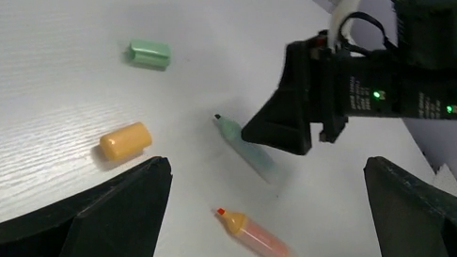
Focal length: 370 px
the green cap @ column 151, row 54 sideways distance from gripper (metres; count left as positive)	+0.124
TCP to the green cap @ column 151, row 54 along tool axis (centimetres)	20.6
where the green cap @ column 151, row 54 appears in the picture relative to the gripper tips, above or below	above
